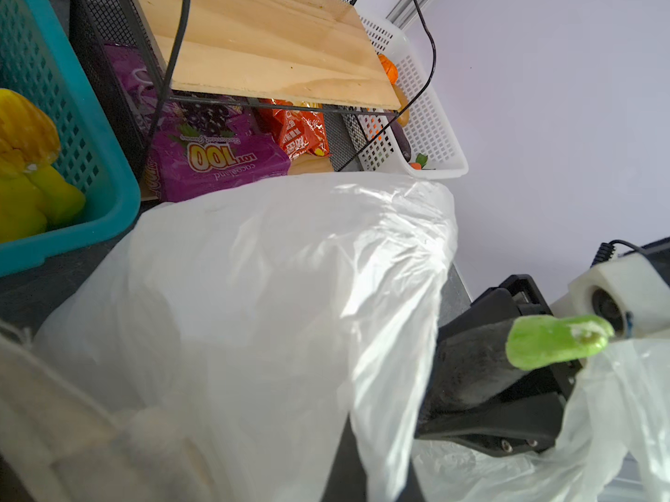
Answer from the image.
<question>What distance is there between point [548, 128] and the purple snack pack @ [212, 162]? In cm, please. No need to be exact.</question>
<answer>60</answer>
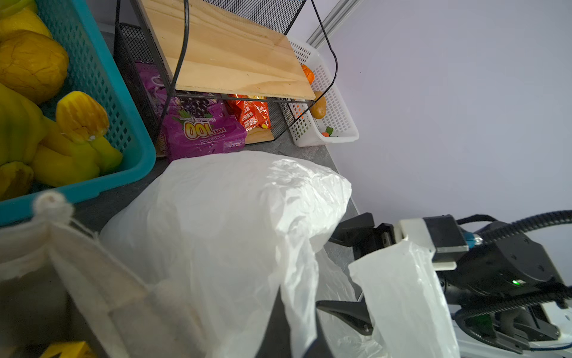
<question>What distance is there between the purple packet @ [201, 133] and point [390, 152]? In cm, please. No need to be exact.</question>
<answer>59</answer>
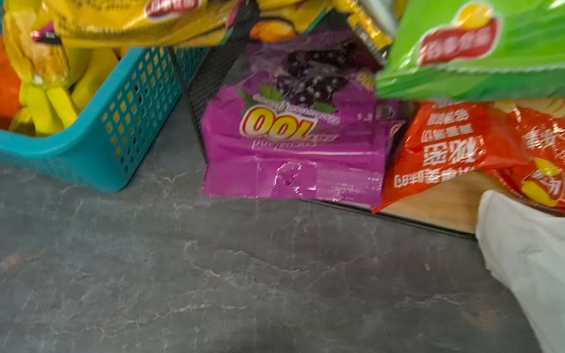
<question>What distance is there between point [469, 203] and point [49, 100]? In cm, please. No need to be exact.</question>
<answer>32</answer>
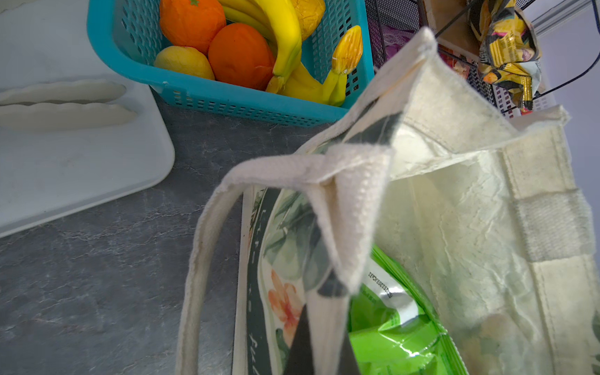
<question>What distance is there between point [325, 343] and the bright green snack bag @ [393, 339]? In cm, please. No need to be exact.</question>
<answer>13</answer>
